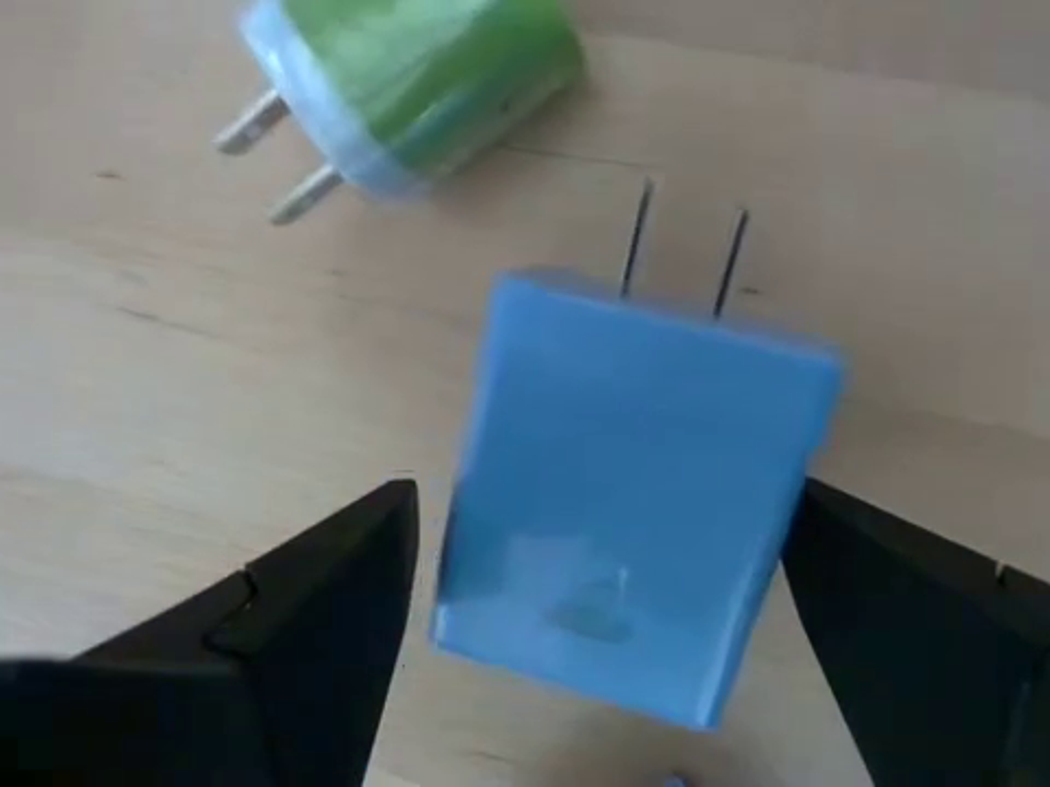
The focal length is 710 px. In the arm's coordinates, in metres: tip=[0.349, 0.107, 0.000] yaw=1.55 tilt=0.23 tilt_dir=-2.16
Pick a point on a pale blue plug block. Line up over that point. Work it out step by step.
Pale blue plug block: at (642, 405)
Spot straight below the gripper: (608, 509)
Offset right in the picture ≈ 0.006 m
Offset up in the picture ≈ 0.021 m
Picture right, in the arm's axes = (cos(yaw), sin(yaw)) = (cos(1.55), sin(1.55)) = (0.021, 1.000)
Picture up, in the arm's axes = (-sin(yaw), cos(yaw)) = (-1.000, 0.021)
Move = offset right × picture right + offset up × picture up = 0.006 × (0.021, 1.000) + 0.021 × (-1.000, 0.021) = (-0.021, 0.006) m
Goal = tip + move = (0.349, 0.107) + (-0.021, 0.006) = (0.328, 0.113) m
Length of the move = √((-0.021)² + 0.006²) = 0.022 m
Lined up already (within 0.02 m)? 0.022 ≥ 0.02, so no
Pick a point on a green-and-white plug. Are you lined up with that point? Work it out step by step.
Green-and-white plug: at (423, 79)
Spot straight below the gripper: (608, 509)
Offset right in the picture ≈ -0.022 m
Offset up in the picture ≈ 0.060 m
Picture right, in the arm's axes = (cos(yaw), sin(yaw)) = (cos(1.55), sin(1.55)) = (0.021, 1.000)
Picture up, in the arm's axes = (-sin(yaw), cos(yaw)) = (-1.000, 0.021)
Move = offset right × picture right + offset up × picture up = -0.022 × (0.021, 1.000) + 0.060 × (-1.000, 0.021) = (-0.060, -0.021) m
Goal = tip + move = (0.349, 0.107) + (-0.060, -0.021) = (0.289, 0.086) m
Length of the move = √((-0.060)² + (-0.021)²) = 0.064 m
Lined up (within 0.02 m)? 0.064 ≥ 0.02, so no
